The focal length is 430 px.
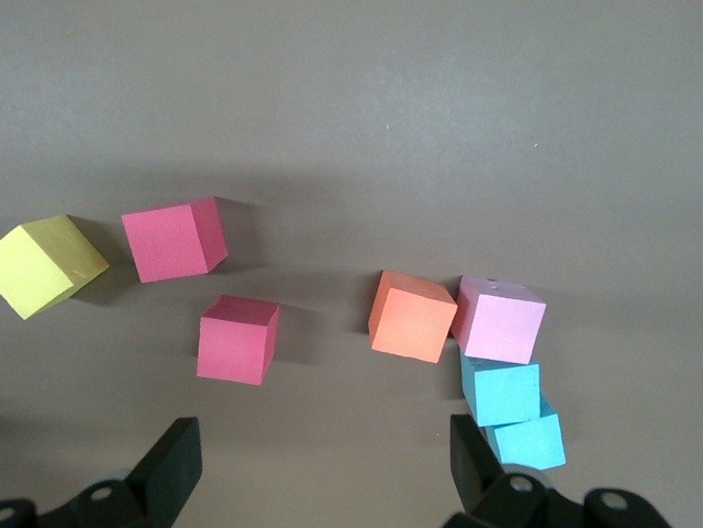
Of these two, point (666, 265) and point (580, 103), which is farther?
point (666, 265)

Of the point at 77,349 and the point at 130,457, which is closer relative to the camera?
the point at 77,349

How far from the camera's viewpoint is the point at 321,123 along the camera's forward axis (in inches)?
15.07

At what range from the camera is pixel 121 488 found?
0.10 metres

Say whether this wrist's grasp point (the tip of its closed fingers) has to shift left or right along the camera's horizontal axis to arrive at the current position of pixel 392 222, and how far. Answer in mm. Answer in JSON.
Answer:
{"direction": "right", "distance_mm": 48}

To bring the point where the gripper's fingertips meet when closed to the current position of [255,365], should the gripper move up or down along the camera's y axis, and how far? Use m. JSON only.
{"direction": "down", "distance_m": 0.030}

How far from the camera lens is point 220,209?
1.327ft

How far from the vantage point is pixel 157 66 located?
371mm

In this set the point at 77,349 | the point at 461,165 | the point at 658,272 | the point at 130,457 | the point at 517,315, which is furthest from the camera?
the point at 130,457

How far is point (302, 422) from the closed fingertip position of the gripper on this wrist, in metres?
0.32

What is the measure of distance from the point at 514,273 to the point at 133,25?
0.41 metres

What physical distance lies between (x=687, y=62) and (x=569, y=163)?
0.12 metres

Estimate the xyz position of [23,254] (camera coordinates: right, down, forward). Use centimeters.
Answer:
(-28.0, -0.9, 35.7)

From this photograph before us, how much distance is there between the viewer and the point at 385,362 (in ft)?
1.46

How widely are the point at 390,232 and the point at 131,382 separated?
31.9cm

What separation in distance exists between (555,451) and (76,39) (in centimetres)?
57.3

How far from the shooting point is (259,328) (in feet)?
1.22

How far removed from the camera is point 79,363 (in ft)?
1.47

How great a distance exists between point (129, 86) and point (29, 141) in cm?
11.0

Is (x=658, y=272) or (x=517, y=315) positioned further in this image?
(x=658, y=272)

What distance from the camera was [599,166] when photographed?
390 mm

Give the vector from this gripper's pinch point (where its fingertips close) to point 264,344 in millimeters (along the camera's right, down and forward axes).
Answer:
(-68, 10, 211)

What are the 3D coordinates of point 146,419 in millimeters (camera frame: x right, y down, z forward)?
(-228, 169, 465)

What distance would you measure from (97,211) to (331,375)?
28.3cm

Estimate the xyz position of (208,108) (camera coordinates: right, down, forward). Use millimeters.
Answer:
(-131, -141, 380)

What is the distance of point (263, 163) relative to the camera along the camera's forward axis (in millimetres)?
392

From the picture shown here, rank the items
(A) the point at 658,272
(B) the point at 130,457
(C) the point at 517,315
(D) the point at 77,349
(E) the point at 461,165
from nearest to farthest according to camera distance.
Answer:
(C) the point at 517,315 < (E) the point at 461,165 < (A) the point at 658,272 < (D) the point at 77,349 < (B) the point at 130,457
